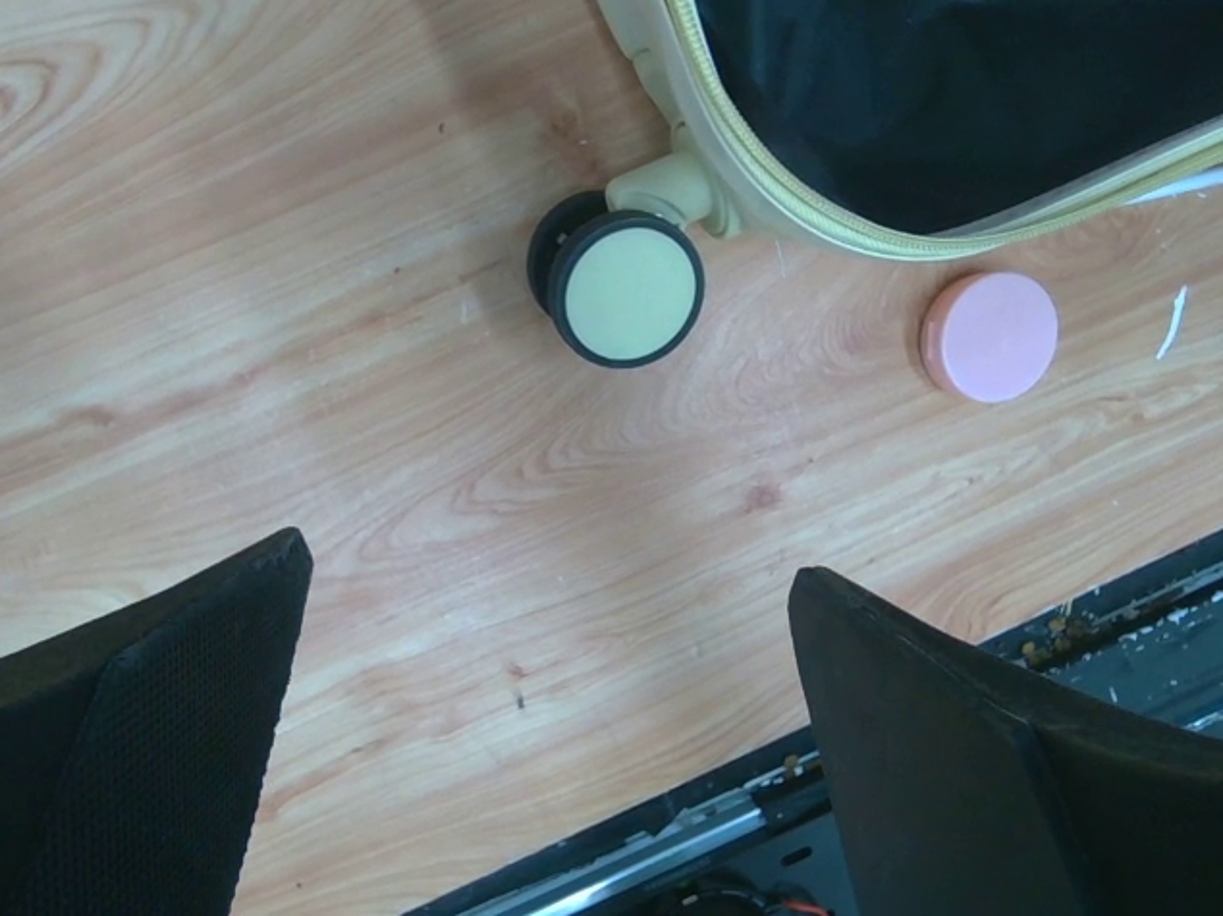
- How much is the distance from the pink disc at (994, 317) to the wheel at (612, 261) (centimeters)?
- roughly 17.8 centimeters
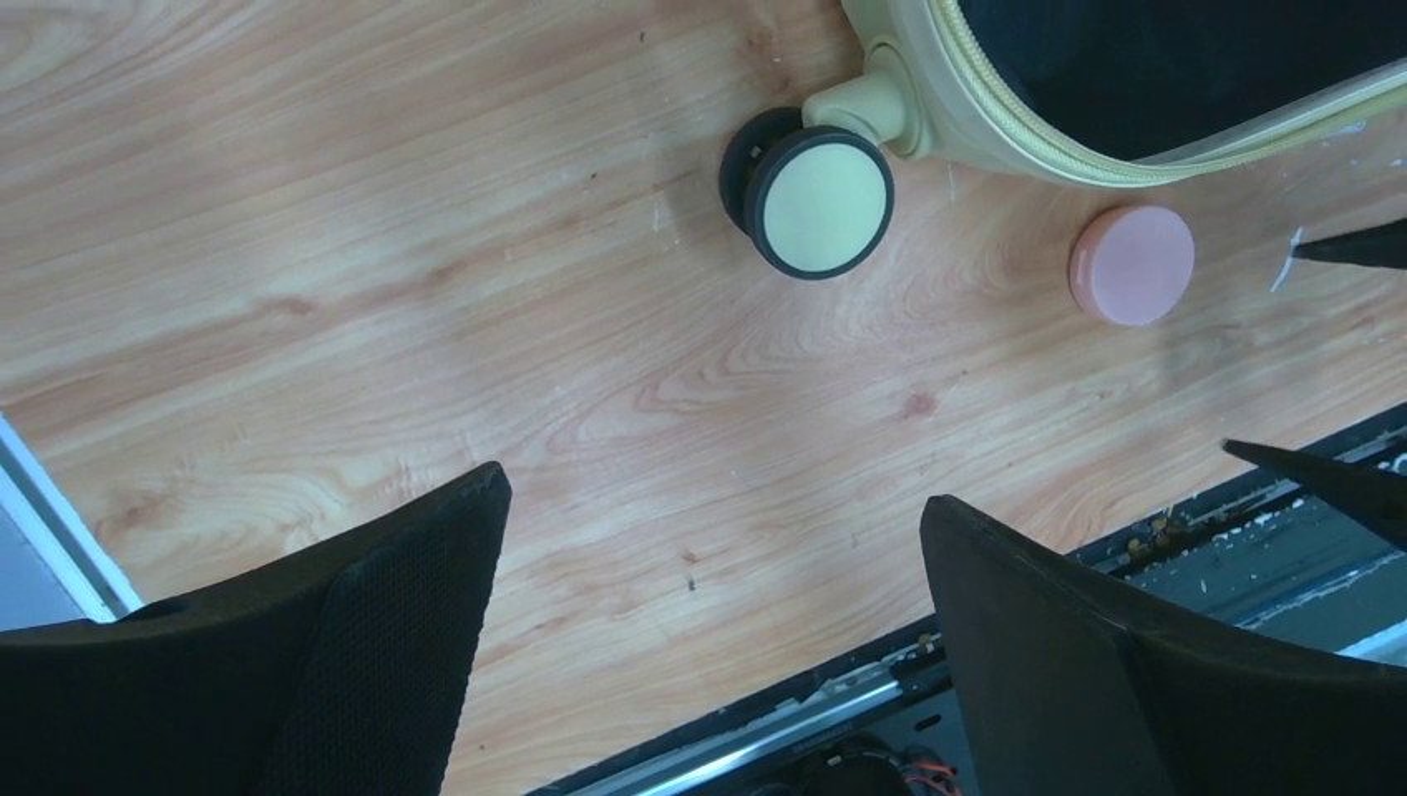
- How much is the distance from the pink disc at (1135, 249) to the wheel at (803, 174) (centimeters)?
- roughly 17.9 centimeters
